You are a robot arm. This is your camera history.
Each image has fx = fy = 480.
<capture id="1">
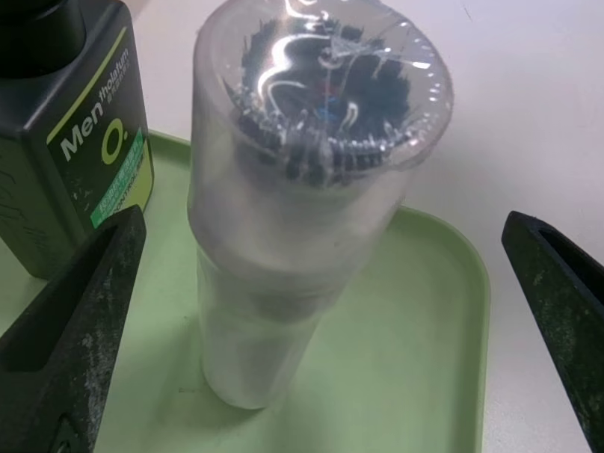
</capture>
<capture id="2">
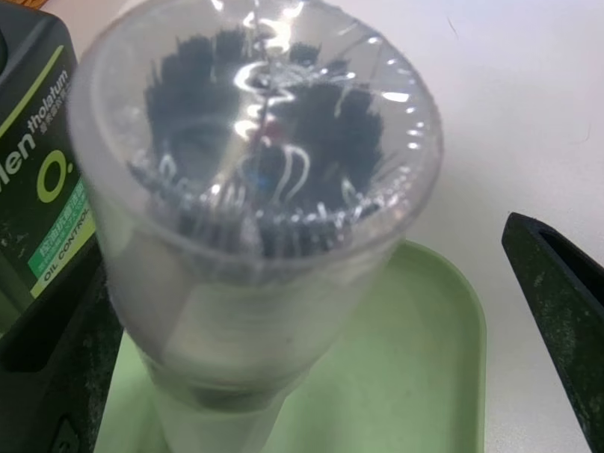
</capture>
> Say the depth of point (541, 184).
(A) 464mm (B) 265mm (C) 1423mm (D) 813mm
B
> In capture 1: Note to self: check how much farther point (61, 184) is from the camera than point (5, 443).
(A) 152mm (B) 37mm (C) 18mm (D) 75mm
D
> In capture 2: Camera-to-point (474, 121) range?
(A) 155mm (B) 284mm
B
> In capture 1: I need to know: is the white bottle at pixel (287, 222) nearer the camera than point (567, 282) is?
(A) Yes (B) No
A
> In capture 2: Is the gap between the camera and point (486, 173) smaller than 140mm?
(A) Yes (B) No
B
